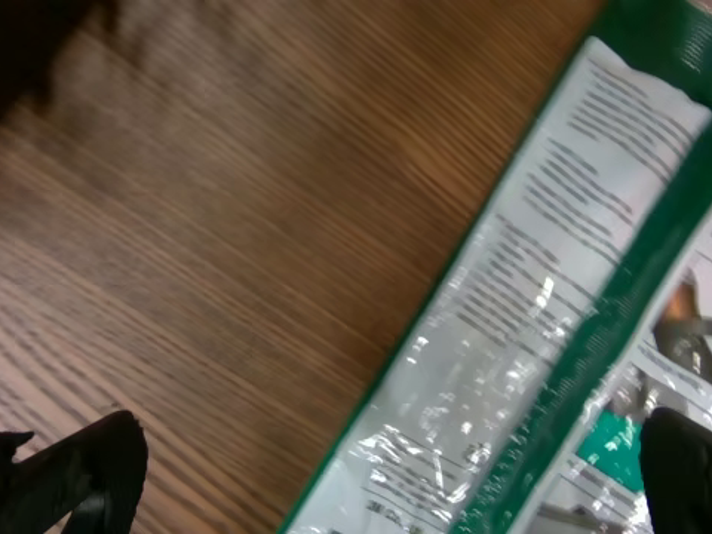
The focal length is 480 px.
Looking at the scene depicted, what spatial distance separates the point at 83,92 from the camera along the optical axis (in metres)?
0.17

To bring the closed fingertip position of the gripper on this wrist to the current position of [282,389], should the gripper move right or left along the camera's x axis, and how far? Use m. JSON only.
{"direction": "left", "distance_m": 0.033}

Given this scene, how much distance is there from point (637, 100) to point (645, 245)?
0.05 metres

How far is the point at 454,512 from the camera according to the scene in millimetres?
160

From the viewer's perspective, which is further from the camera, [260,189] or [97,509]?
[260,189]

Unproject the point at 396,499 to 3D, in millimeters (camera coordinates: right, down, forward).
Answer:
(14, 77, 158)

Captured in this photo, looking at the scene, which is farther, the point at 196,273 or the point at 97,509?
the point at 196,273

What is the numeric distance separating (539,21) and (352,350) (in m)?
0.14

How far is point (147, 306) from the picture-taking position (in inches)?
6.78

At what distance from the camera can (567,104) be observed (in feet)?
0.55

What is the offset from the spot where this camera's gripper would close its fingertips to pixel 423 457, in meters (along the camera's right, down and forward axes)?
(0.016, 0.030, 0.064)

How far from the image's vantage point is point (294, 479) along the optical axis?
173 millimetres

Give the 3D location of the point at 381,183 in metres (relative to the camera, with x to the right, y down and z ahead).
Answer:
(0.010, -0.030, 0.175)

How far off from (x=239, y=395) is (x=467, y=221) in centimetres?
10.3

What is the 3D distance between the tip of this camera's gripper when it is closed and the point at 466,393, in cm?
7.3

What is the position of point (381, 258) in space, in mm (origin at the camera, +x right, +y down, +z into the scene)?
(10, -3, 175)

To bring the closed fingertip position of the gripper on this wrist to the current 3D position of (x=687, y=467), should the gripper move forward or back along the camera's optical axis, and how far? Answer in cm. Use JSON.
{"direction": "back", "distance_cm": 2.4}

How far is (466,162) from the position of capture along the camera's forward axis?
0.578 feet

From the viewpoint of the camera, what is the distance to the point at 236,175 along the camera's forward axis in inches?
6.83

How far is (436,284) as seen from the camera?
167 millimetres

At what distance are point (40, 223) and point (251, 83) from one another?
0.282 feet

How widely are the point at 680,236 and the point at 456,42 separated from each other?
109 mm

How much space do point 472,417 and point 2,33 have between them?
205mm

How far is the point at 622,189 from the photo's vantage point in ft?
0.54
